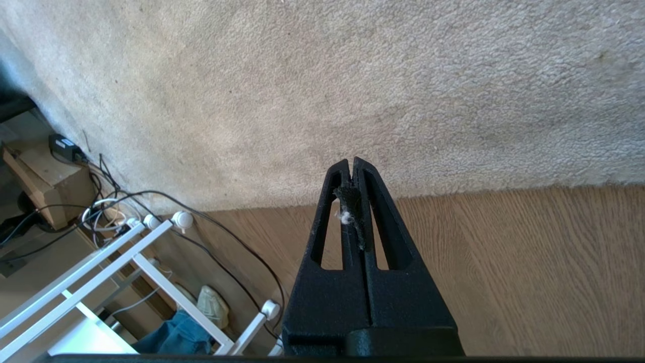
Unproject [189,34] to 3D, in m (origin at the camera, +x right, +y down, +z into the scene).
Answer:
(-0.183, -0.213, 0.440)

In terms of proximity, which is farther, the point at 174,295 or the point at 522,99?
the point at 174,295

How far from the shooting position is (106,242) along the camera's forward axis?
1.160 meters

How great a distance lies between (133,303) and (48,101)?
1268 millimetres

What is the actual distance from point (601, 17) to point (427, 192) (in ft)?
0.709

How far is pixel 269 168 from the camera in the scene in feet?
1.747

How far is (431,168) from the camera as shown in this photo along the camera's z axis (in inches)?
14.14

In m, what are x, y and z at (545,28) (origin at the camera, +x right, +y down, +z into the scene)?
(0.162, -0.117, 0.233)

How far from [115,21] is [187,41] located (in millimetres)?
166

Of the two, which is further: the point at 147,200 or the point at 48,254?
the point at 48,254

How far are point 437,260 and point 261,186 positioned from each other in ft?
1.038

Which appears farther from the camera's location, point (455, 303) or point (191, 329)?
point (191, 329)

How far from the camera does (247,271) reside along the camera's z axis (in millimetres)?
894

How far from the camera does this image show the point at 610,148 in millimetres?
256

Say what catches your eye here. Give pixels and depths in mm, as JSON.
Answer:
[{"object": "white rack", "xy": [128, 255], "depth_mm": 776}, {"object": "cardboard box", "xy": [46, 172], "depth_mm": 1038}]

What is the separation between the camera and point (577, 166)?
0.276 meters

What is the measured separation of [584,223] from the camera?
31.2 centimetres

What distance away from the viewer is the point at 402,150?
1.205ft
